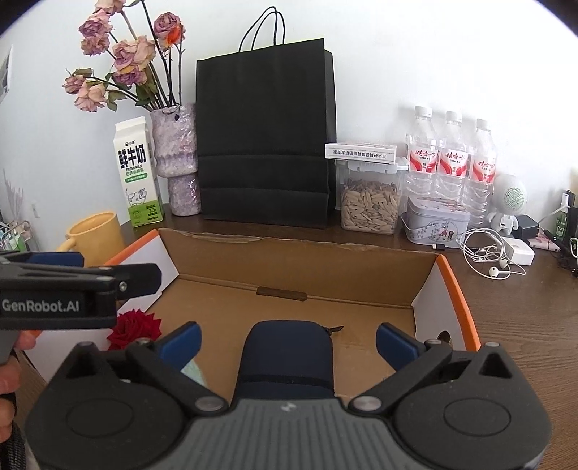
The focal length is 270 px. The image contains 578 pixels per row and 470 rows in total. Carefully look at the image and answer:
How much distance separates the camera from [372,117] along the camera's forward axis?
0.448 metres

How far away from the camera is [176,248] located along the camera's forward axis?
31.6cm

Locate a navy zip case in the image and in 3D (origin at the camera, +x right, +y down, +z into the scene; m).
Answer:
[287,358], at (-0.001, 0.071, 0.187)

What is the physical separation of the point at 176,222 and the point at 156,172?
119mm

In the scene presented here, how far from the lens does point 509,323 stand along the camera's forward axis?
0.232 m

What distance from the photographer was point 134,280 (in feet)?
0.419

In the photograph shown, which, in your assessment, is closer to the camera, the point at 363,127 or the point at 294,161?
the point at 294,161

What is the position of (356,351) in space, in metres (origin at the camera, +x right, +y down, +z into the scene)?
(0.061, 0.081, 0.228)

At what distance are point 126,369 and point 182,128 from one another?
50.3 centimetres

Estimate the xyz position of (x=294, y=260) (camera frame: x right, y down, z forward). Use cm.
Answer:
(0.5, 0.0, 27.9)

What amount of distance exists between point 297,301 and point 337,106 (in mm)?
390

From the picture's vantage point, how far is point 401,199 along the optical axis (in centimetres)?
43.7

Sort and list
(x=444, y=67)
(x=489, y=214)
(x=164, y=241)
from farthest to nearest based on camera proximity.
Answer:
(x=489, y=214), (x=444, y=67), (x=164, y=241)

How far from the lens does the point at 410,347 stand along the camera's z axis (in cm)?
9.5

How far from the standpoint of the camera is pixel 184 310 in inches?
11.18

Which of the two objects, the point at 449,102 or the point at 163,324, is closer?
the point at 163,324

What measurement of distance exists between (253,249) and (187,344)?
18.3 cm

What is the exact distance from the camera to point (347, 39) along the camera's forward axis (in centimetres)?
37.6

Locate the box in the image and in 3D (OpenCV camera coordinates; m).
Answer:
[289, 244], at (0.000, -0.016, 0.271)
